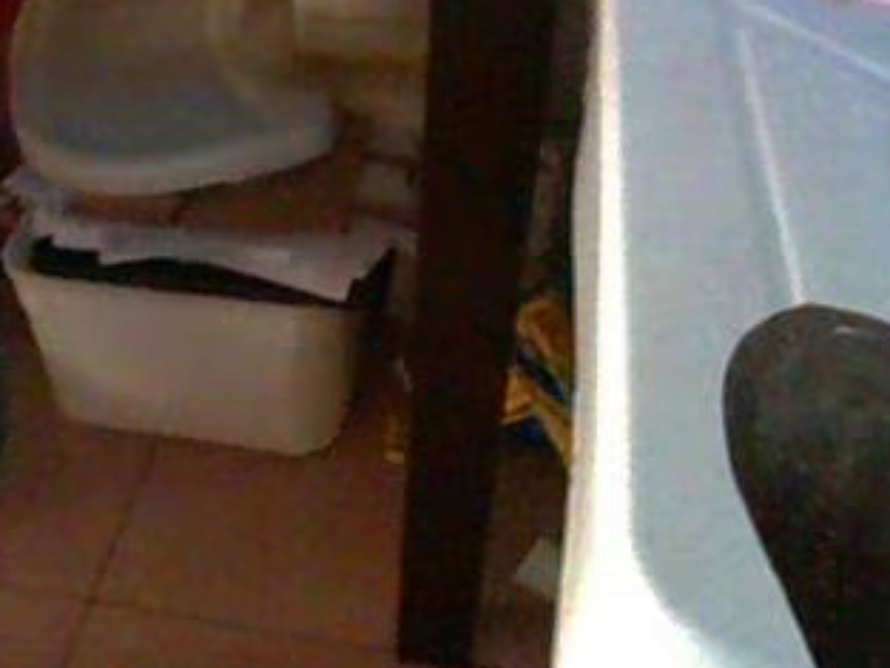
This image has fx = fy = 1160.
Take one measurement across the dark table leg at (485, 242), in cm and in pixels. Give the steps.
Real size ≈ 5.5 cm
Edge pixels: (420, 234), (522, 247)
Size in pixels = √((522 − 420)² + (247 − 234)²) = 103 px
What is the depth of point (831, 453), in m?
0.085
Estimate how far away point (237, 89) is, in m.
0.975
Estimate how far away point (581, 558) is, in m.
0.178
